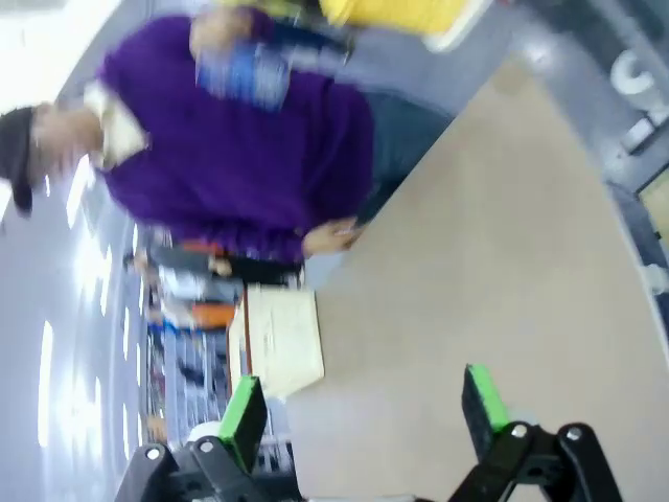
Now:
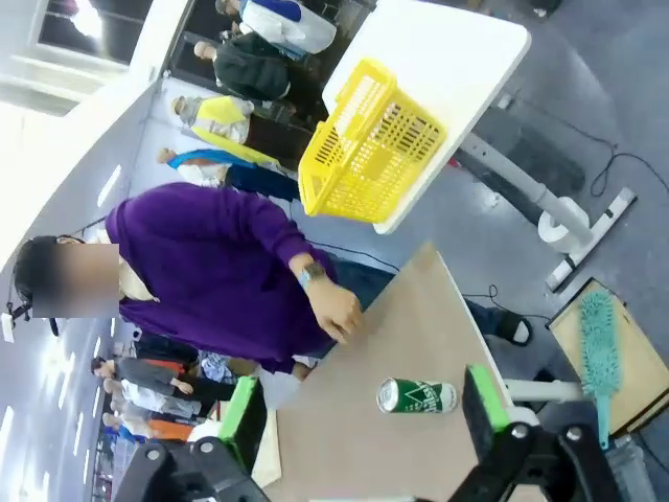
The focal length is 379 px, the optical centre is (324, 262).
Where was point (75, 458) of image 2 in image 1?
[126, 361]
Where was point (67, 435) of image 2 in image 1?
[114, 336]
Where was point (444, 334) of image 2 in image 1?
[549, 188]
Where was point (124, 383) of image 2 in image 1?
[161, 275]
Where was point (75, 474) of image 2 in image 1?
[128, 377]
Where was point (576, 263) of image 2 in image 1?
[658, 122]
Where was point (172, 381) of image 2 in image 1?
[210, 266]
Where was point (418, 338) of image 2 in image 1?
[506, 194]
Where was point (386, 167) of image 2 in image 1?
out of view
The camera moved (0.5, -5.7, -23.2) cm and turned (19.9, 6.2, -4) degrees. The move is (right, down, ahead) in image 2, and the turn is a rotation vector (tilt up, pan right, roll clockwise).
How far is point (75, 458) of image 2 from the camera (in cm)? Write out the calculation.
Match in image 1: (126, 361)
Lens distortion: too large to triangulate
Depth by eye ≈ 451.2 cm
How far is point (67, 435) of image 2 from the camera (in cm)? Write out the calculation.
Match in image 1: (114, 336)
Lens distortion: too large to triangulate
Depth by eye ≈ 421.2 cm
